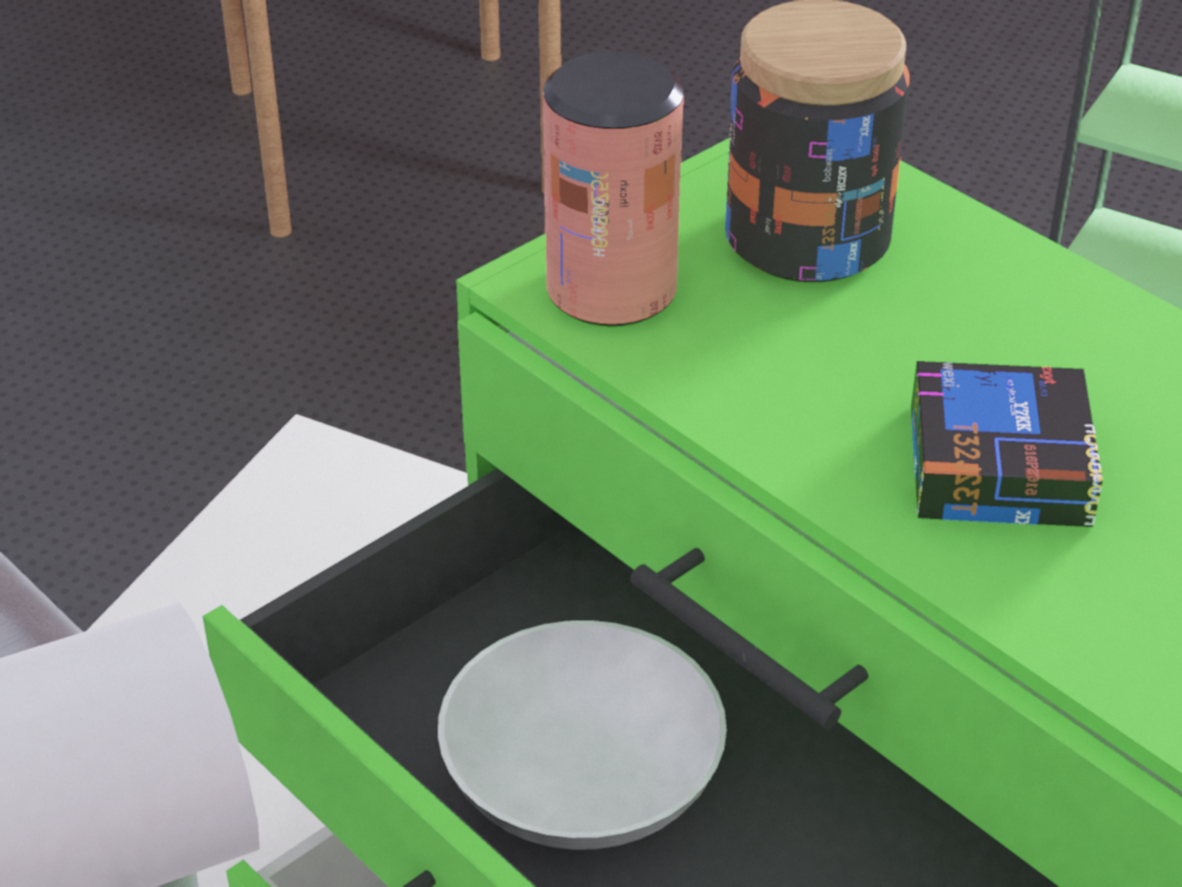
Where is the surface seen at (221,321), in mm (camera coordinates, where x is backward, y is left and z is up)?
(-2690, 475, 156)

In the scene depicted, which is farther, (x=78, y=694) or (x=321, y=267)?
(x=321, y=267)

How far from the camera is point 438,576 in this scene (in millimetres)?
1144

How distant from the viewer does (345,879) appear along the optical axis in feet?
4.027

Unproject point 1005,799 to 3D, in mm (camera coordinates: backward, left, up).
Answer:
(-898, -178, -153)

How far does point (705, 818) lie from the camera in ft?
3.429

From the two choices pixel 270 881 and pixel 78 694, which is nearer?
pixel 78 694

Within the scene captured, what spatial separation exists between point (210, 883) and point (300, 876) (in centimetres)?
9.9

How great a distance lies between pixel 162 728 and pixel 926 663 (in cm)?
34.8

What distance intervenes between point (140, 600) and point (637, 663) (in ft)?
1.620

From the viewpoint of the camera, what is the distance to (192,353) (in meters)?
2.640

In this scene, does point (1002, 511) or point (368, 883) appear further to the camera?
point (368, 883)

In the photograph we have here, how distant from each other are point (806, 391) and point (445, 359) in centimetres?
165.4

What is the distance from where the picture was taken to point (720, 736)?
1030 millimetres

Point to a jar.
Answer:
(816,140)

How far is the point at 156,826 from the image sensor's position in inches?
27.58

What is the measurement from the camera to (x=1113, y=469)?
960 millimetres

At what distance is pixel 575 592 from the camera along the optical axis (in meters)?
1.167

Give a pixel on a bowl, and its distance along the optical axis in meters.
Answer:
[581,733], 1.082 meters
